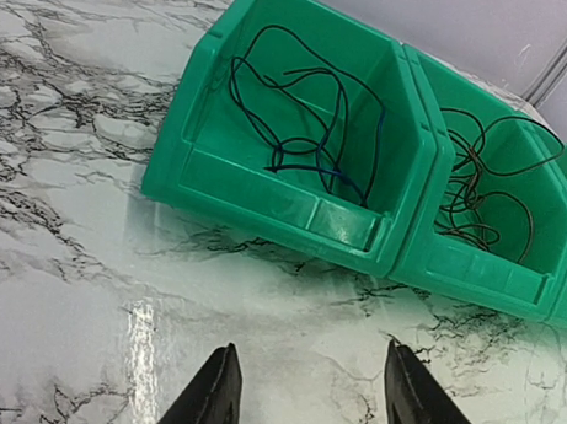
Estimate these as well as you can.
Question: How far is the marble from the end effector fingertips?
Answer: 10.6 centimeters

